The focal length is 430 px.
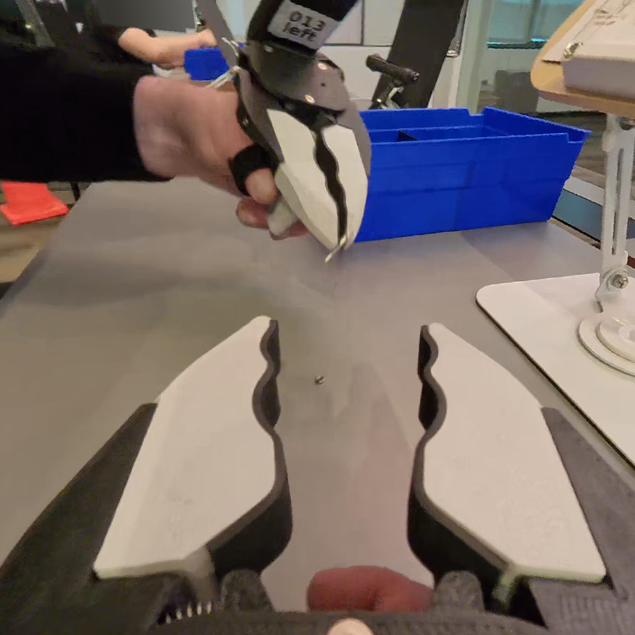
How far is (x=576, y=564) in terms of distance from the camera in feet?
0.188

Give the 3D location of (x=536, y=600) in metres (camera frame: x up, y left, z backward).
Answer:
(-0.040, -0.031, -0.054)

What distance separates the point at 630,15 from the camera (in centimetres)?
27.4

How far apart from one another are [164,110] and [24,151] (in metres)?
0.117

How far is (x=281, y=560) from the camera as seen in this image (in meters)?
0.178

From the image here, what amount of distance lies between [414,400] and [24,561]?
0.222 meters

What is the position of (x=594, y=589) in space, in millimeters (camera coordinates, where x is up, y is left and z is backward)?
(-39, -40, -54)

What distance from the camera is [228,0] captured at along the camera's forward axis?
461.3 cm

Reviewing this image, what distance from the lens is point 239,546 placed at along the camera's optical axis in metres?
0.066

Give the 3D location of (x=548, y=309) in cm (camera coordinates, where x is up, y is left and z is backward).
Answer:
(0.5, -19.5, -33.9)

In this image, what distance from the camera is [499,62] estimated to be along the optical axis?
508.0cm

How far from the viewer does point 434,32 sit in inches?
51.04

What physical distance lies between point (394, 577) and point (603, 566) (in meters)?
0.134

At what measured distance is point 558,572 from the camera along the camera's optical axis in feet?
0.185

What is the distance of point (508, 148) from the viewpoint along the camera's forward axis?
44.9 centimetres
